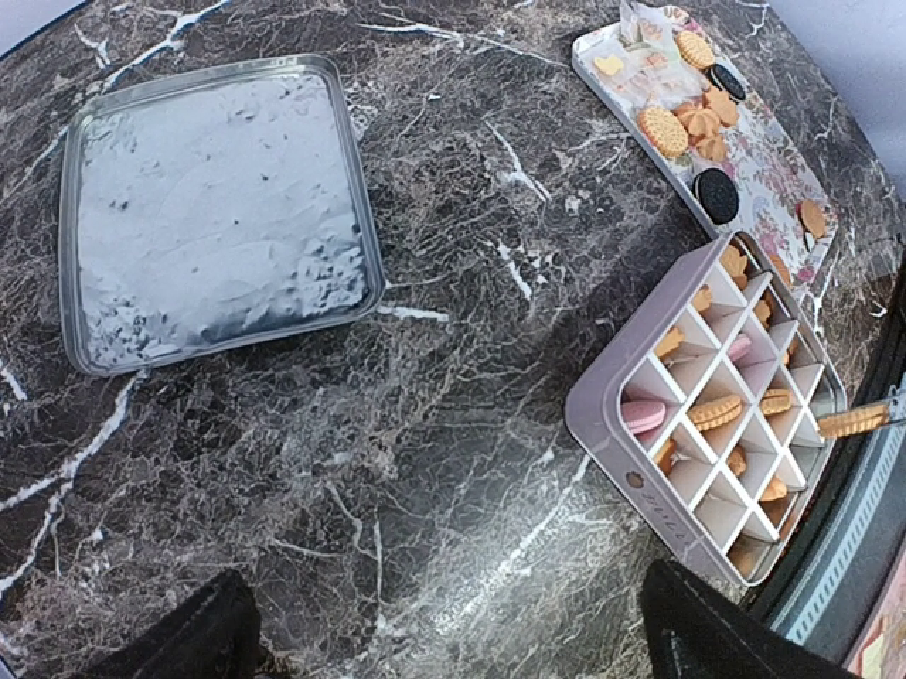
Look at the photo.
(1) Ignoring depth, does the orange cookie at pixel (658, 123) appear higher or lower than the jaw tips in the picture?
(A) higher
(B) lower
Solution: (A) higher
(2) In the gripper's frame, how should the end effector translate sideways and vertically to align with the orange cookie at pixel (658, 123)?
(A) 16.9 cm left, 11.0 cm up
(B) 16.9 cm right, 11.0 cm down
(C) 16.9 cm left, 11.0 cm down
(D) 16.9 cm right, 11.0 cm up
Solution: (D) 16.9 cm right, 11.0 cm up
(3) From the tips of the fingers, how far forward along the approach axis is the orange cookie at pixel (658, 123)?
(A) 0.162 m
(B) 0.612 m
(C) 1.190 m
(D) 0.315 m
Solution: (D) 0.315 m
